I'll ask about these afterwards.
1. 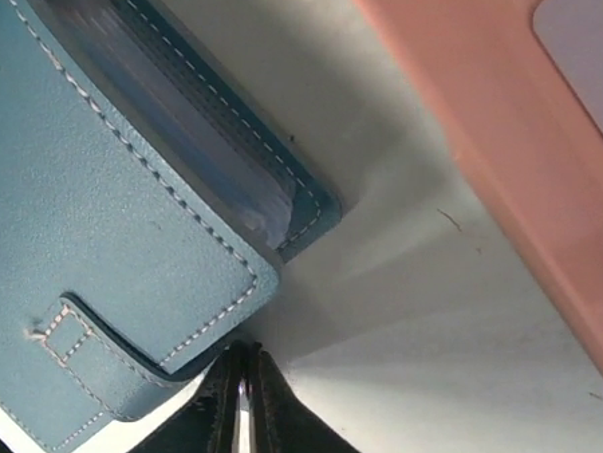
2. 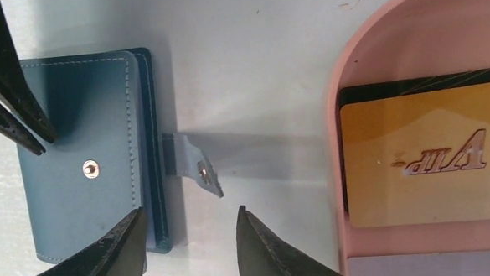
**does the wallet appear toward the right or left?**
left

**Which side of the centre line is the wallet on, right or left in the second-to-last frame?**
left

